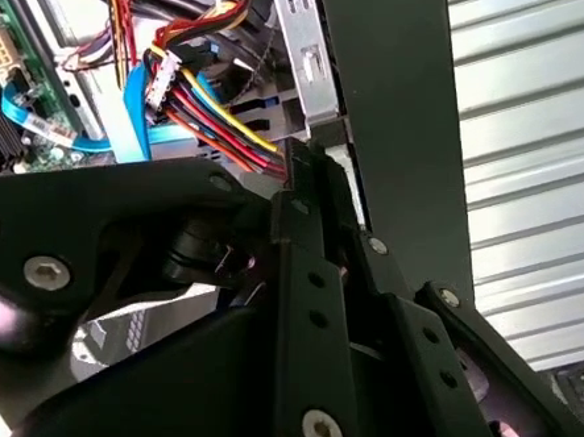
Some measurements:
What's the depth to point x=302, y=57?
6.5 inches.

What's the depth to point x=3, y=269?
2.6 inches.

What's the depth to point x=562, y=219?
17.0 inches.

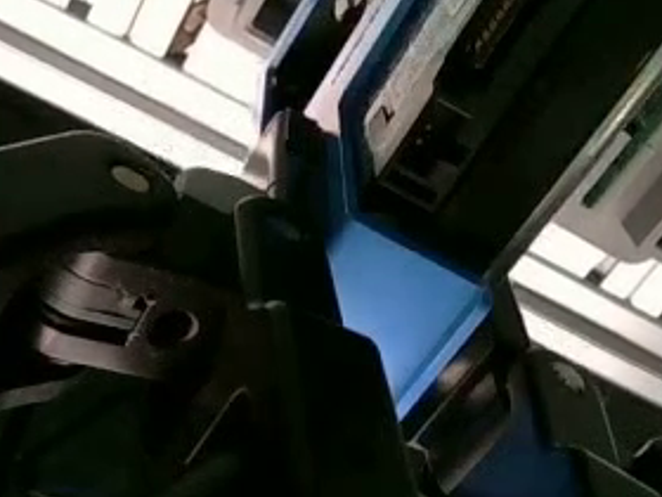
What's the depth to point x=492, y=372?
5.2 inches.

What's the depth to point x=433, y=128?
5.2 inches.

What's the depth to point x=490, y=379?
5.2 inches.

